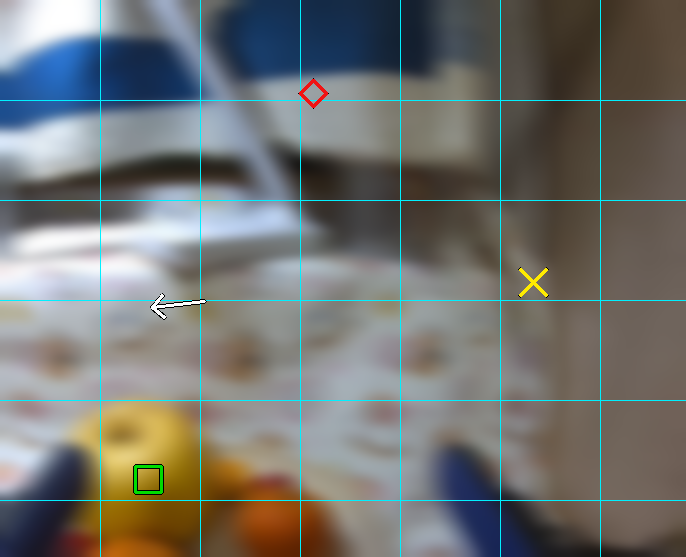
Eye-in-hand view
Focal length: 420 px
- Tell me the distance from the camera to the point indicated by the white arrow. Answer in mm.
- About 249 millimeters.
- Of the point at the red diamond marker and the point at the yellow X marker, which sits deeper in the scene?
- The point at the yellow X marker.
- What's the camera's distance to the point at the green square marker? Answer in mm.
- About 155 millimeters.
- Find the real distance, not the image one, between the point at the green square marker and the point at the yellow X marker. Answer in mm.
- About 290 millimeters.
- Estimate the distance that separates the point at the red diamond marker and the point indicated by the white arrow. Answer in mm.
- About 172 millimeters.
